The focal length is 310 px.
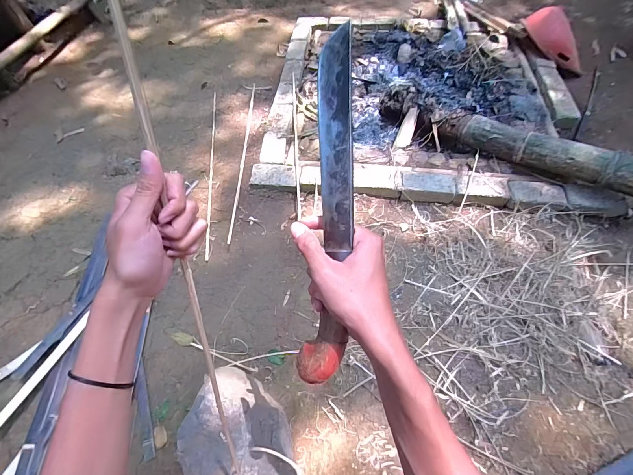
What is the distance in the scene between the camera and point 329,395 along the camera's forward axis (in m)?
0.903

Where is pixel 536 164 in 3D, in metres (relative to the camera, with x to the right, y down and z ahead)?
(0.864, -0.288, 1.227)

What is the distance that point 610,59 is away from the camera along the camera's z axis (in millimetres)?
1785

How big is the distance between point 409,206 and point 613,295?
2.383ft

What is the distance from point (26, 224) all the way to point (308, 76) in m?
1.513

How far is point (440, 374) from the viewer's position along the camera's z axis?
931mm

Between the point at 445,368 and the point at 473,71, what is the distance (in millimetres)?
1546

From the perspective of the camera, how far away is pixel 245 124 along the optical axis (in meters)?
1.619

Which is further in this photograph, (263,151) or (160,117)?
(160,117)

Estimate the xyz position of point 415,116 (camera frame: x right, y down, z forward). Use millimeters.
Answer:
(447, -546, 1417)

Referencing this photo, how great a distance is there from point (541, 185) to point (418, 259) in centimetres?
58.0

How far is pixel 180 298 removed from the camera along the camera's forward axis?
1.079 m

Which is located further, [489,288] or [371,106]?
[371,106]

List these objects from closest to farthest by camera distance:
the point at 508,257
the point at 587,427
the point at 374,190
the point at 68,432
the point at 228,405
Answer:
the point at 68,432 → the point at 228,405 → the point at 587,427 → the point at 508,257 → the point at 374,190

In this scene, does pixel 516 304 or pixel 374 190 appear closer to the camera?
pixel 516 304

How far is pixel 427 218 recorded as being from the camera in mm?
1244

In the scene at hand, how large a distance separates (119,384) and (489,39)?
7.505 ft

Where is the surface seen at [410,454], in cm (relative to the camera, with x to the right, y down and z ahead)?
(8.1, 18.8, 27.1)

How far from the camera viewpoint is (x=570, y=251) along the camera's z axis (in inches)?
43.61

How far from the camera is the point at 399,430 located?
276 mm

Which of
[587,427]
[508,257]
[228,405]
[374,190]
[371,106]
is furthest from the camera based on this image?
[371,106]

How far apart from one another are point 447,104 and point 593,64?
119.4 centimetres

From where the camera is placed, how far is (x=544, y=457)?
81.1 centimetres
